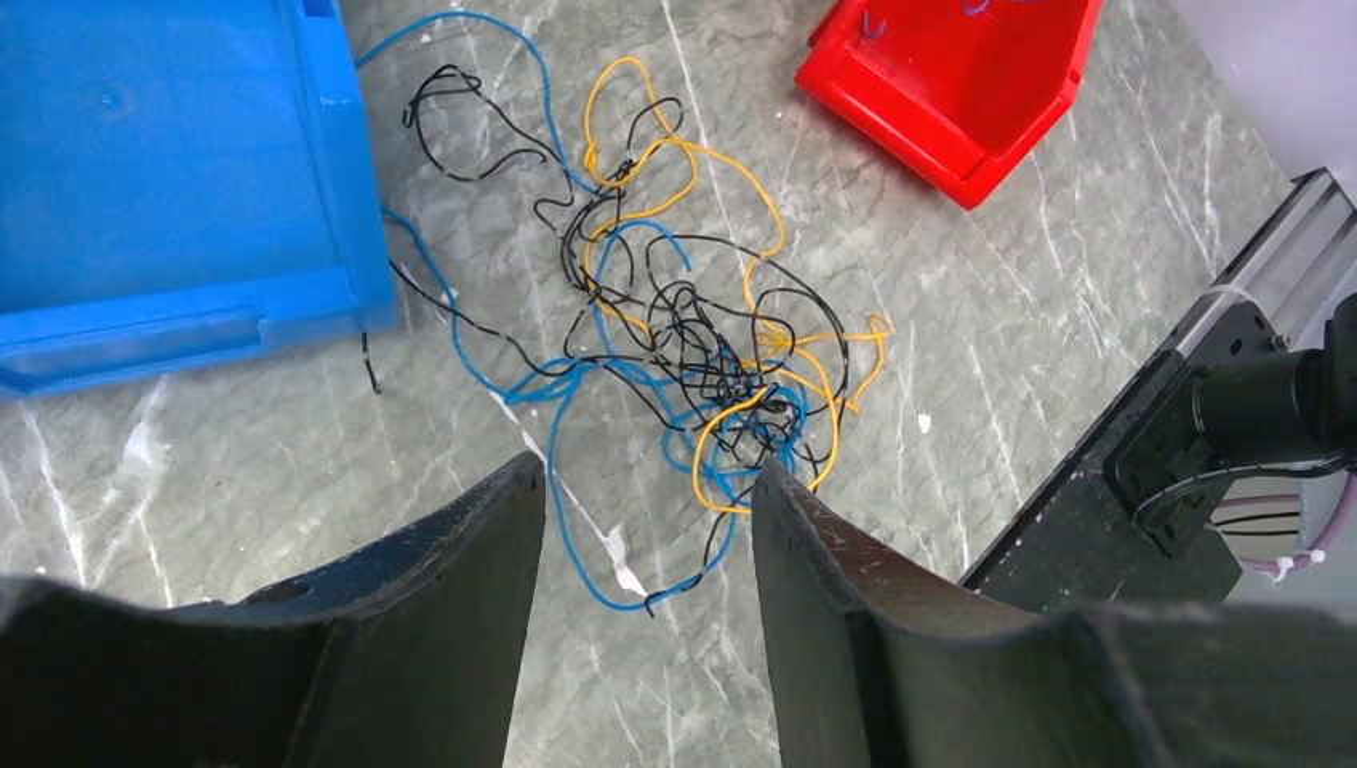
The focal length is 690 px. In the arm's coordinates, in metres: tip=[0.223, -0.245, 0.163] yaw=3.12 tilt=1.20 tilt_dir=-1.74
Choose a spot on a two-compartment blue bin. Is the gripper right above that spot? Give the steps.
Two-compartment blue bin: pixel (196, 247)
Spot straight below the gripper: (532, 524)
Gap right in the image ~ -0.134 m
Gap up in the image ~ 0.095 m
Image right, in the arm's axes = (cos(yaw), sin(yaw)) = (cos(3.12), sin(3.12)) = (-1.000, 0.022)
Image up, in the arm's axes = (-sin(yaw), cos(yaw)) = (-0.022, -1.000)
Move = gap right * image right + gap up * image up = -0.134 * (-1.000, 0.022) + 0.095 * (-0.022, -1.000) = (0.132, -0.098) m
Goal = tip + move = (0.223, -0.245) + (0.132, -0.098) = (0.355, -0.343) m
Distance to move = sqrt(0.132**2 + (-0.098)**2) = 0.164 m
Lined up (within 0.02 m)? 0.164 >= 0.02, so no
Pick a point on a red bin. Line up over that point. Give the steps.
Red bin: pixel (949, 76)
Spot straight below the gripper: (532, 524)
Gap right in the image ~ 0.231 m
Gap up in the image ~ 0.279 m
Image right, in the arm's axes = (cos(yaw), sin(yaw)) = (cos(3.12), sin(3.12)) = (-1.000, 0.022)
Image up, in the arm's axes = (-sin(yaw), cos(yaw)) = (-0.022, -1.000)
Move = gap right * image right + gap up * image up = 0.231 * (-1.000, 0.022) + 0.279 * (-0.022, -1.000) = (-0.237, -0.274) m
Goal = tip + move = (0.223, -0.245) + (-0.237, -0.274) = (-0.014, -0.519) m
Distance to move = sqrt((-0.237)**2 + (-0.274)**2) = 0.362 m
Lined up before the move (within 0.02 m)? 0.362 >= 0.02, so no
